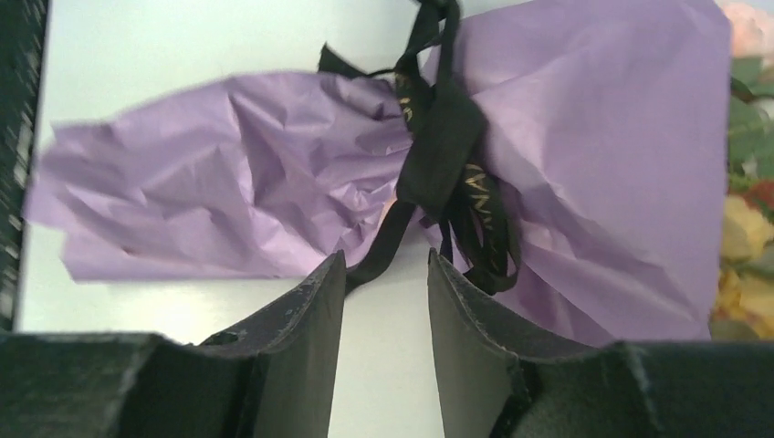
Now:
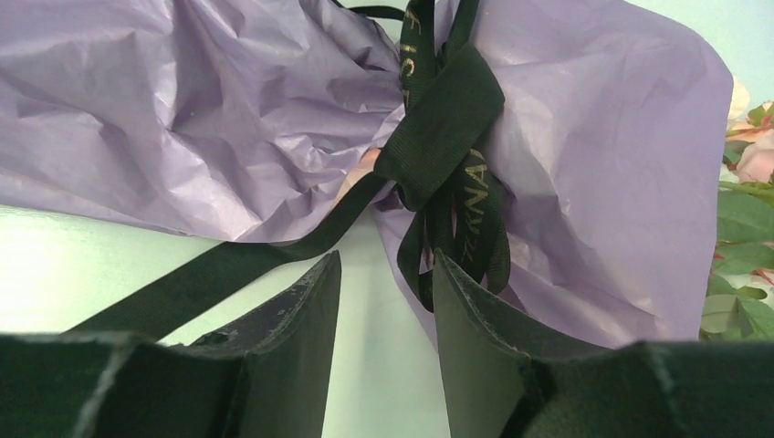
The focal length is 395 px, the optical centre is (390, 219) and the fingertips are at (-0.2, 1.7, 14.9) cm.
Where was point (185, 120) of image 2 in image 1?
[262, 195]
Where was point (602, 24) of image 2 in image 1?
[578, 20]
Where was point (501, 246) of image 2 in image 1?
[513, 237]
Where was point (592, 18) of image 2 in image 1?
[568, 18]
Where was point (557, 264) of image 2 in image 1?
[573, 240]
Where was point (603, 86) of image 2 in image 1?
[572, 82]
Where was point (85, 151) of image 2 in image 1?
[204, 233]
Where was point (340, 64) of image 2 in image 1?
[361, 123]
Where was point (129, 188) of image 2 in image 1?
[234, 252]
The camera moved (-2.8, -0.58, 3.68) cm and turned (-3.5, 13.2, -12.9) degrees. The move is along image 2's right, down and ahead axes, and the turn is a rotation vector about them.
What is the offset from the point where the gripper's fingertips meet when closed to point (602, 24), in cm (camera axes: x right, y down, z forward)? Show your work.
Same point in image 1: (578, 20)
Lens distortion: small
Without the rotation = (578, 20) rotated by (3.5, -13.2, 12.9) degrees = (519, 43)
Parallax in x = 519 - 602 = -83 px
Pixels from centre = 519 - 390 = 129 px
Depth = (focal length * move right - pixels from centre * move ahead) / parallax = (395 * (-2.8) - 129 * 3.68) / (-83) = (-1106 - 474.72) / (-83) = -1580.72 / (-83) = 19.0 cm
Right of the camera: about 10.4 cm
Down from the camera: about -9.5 cm
Offset = (right, down, depth) - fingertips = (10.4, -9.5, 19.0) - (-0.2, 1.7, 14.9) = (10.6, -11.2, 4.1) cm
If I closed now, would that point be between the fingertips? no
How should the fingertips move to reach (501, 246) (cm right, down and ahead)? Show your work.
Same point in image 1: (513, 237)
Lens distortion: small
Without the rotation = (513, 237) rotated by (3.5, -13.2, 12.9) degrees = (415, 229)
Parallax in x = 415 - 501 = -86 px
Pixels from centre = 415 - 390 = 25 px
Depth = (focal length * move right - pixels from centre * move ahead) / parallax = (395 * (-2.8) - 25 * 3.68) / (-86) = (-1106 - 92) / (-86) = -1198 / (-86) = 13.9 cm
Right of the camera = (x - centre x) * depth / focal length = (501 - 390) * 13.9 / 395 = 3.9 cm
Down from the camera = (y - centre y) * depth / focal length = (246 - 219) * 13.9 / 395 = 1.0 cm
Offset = (right, down, depth) - fingertips = (3.9, 1.0, 13.9) - (-0.2, 1.7, 14.9) = (4.1, -0.7, -1.0) cm
If I closed now, would that point be between the fingertips? maybe
